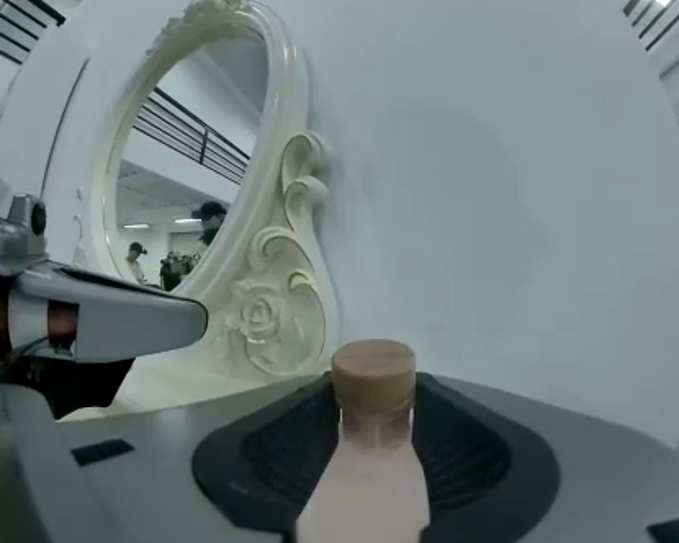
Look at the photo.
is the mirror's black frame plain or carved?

The frame is actually cream-white, not black, and it's carved with scrolls and a rose.

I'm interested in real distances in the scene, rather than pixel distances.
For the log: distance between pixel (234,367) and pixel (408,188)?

33.5 cm

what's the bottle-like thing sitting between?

It's between the two dark gripper fingers.

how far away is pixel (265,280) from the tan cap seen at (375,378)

25.5 cm

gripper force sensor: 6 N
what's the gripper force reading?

6 N

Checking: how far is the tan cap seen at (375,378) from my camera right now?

8.3 cm

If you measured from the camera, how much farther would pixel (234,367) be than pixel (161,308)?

21.0 cm

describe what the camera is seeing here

A wrist-style view of dark gripper fingers around a pale bottle with a tan top, with an ornate oval mirror against a pale wall behind and people reflected in it.

